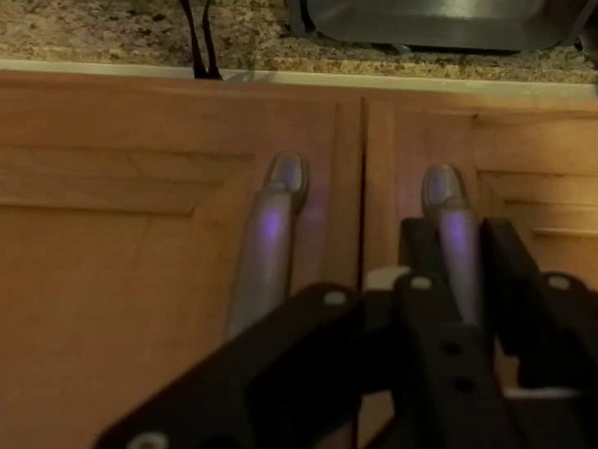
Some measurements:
How much distance lies between the surface at (435, 129) and the surface at (10, 318), point to point? Tell me briefly.
Straight line: 15.6 cm.
Of the surface at (262, 311) and the surface at (133, 213), which is a longer way from the camera? Tell me briefly.
It would be the surface at (133, 213).
What's the as-the-crow-flies distance from the surface at (133, 213) to the surface at (186, 222)? Tell me briefly.
About 1.9 cm.
